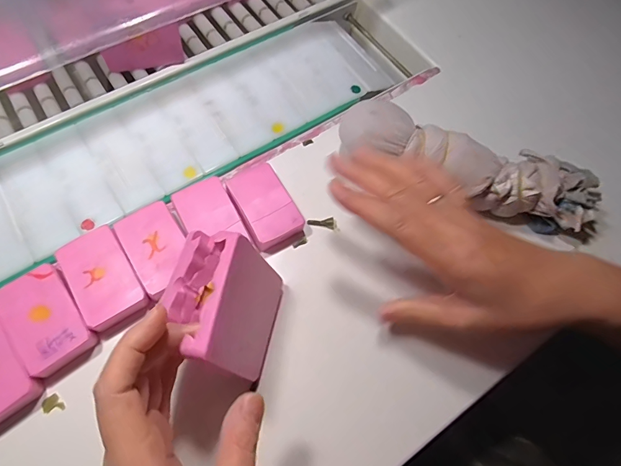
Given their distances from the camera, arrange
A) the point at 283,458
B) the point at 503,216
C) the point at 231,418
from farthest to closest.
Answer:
the point at 503,216 → the point at 283,458 → the point at 231,418

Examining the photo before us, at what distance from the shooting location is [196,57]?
0.40 meters

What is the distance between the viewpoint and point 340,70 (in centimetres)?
41.1

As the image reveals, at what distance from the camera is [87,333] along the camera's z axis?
272 millimetres

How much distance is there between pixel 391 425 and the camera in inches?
11.89

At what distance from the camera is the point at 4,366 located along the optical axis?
9.90 inches

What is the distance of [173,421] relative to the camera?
0.905 feet

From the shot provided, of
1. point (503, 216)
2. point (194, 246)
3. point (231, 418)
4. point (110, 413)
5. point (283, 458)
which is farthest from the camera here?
point (503, 216)

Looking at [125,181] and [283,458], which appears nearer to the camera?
[283,458]

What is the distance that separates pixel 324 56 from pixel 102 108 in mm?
233

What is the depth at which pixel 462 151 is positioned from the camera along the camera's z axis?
1.092ft

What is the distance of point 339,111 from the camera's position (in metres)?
0.40

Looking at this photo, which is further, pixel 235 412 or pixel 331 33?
pixel 331 33

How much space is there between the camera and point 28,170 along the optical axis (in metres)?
0.32

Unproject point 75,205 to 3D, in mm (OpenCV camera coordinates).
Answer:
(-198, -24, 312)

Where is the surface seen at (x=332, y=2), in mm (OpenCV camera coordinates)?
(25, -277, 461)

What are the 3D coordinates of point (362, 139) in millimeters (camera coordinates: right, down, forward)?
(42, -78, 330)

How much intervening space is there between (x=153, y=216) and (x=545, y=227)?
33.7cm

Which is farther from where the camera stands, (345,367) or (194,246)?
(345,367)

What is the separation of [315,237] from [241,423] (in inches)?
6.67

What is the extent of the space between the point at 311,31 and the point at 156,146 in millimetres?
218

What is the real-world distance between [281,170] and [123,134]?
5.92 inches

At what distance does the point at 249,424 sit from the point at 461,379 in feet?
0.58
